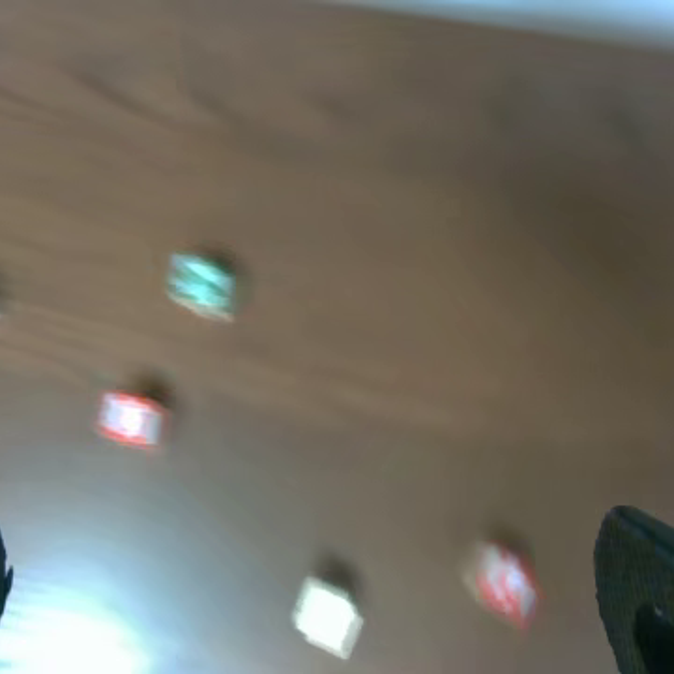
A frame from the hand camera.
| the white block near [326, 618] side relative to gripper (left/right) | Right. |
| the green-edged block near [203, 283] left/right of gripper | Left. |
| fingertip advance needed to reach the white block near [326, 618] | 21.0cm. |
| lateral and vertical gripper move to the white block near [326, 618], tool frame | Right 2.3cm and down 26.2cm. |
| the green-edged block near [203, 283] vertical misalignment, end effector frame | Down 7.4cm. |
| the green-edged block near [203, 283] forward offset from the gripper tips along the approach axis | 33.1cm. |
